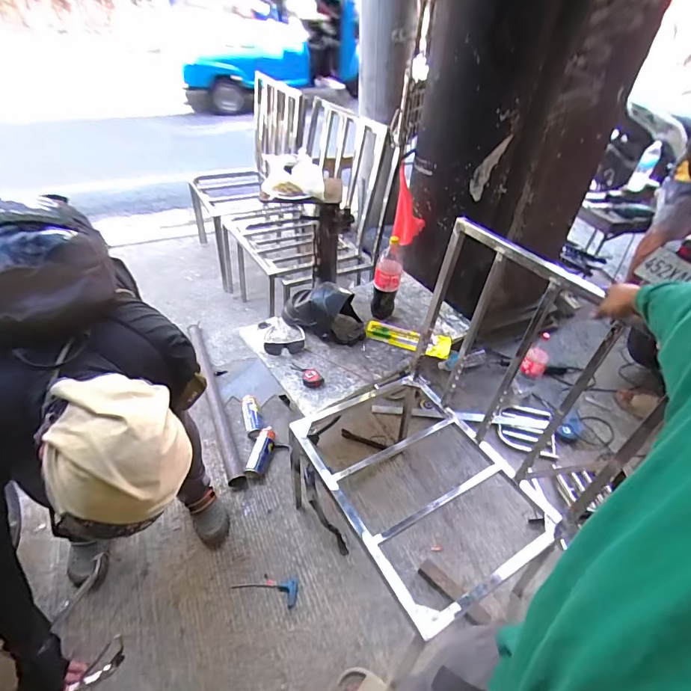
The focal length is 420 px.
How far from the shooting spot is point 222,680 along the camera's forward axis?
1.163 metres

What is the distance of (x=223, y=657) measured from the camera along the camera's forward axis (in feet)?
3.959

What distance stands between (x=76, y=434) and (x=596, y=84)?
7.418 ft

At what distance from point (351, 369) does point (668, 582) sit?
49.99 inches

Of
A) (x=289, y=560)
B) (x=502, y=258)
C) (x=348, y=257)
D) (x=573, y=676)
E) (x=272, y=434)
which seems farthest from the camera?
(x=348, y=257)

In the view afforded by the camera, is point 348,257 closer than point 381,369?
No

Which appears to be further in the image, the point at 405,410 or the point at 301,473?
the point at 405,410

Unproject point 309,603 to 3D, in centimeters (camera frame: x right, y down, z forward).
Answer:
(-11.4, 82.7, 133.4)

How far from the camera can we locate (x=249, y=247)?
7.165 feet

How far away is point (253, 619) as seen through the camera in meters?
1.290

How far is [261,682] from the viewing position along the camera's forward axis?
46.03 inches

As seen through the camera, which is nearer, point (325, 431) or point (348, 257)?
point (325, 431)

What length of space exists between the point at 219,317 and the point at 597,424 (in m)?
2.106

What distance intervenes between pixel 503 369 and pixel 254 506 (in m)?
1.426

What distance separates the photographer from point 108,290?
73.4cm

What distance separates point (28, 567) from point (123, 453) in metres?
1.321

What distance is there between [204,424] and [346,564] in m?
0.869

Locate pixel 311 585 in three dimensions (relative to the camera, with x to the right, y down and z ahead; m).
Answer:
(-0.112, 0.791, 1.371)

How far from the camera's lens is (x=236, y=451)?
1.708 meters

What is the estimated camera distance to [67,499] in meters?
0.551

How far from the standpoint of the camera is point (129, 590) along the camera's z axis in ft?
4.371

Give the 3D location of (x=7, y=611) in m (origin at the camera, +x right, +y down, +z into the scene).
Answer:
(-0.715, 0.563, 0.883)

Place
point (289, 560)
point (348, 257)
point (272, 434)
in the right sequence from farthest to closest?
point (348, 257), point (272, 434), point (289, 560)
